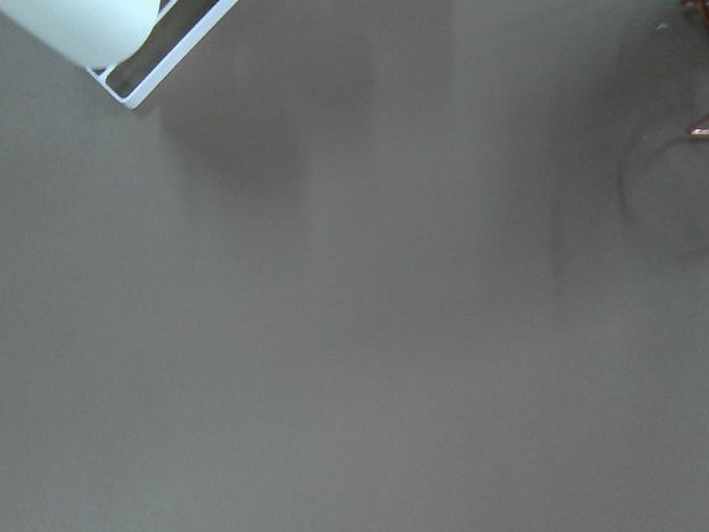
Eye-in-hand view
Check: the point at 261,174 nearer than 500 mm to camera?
Yes.
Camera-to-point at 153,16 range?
328 mm.
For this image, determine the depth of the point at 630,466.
372 mm.
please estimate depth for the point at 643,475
371 mm.
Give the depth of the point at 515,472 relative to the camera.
376 mm.
